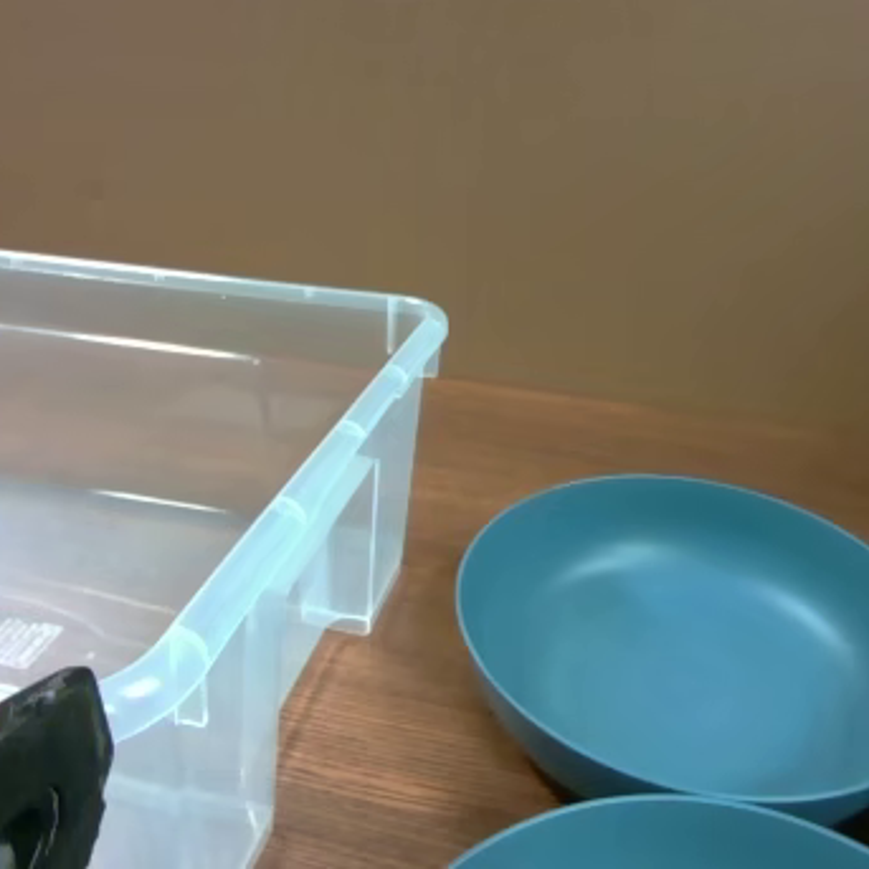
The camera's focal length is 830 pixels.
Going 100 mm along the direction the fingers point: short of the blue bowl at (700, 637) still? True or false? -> true
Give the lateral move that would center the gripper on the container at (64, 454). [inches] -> left by 10.2 in
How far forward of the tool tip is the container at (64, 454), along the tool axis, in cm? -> 33.5 cm
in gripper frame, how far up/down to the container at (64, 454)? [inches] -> down by 5.6 in
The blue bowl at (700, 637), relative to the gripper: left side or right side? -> right
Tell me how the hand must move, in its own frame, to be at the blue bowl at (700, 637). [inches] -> right by 3.3 in; down by 7.5 in; forward by 9.5 in
